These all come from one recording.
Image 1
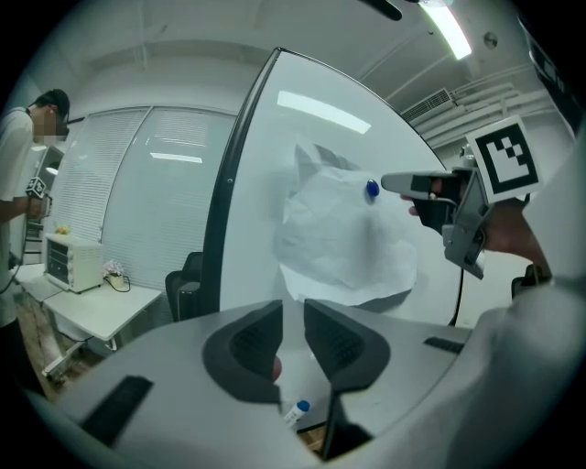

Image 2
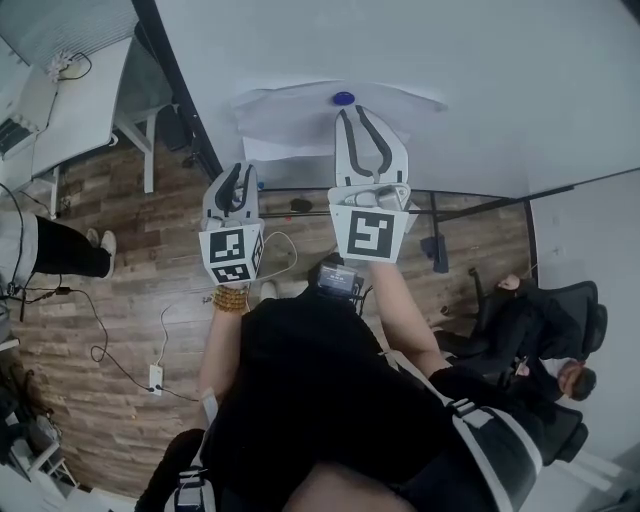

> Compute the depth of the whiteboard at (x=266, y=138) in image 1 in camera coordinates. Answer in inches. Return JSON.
{"answer_in": 5.8}
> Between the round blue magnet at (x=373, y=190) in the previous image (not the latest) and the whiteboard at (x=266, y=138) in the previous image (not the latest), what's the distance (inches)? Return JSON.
{"answer_in": 6.6}
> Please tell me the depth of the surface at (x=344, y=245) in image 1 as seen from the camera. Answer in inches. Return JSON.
{"answer_in": 6.4}
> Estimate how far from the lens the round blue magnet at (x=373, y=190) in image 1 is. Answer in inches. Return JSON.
{"answer_in": 7.5}
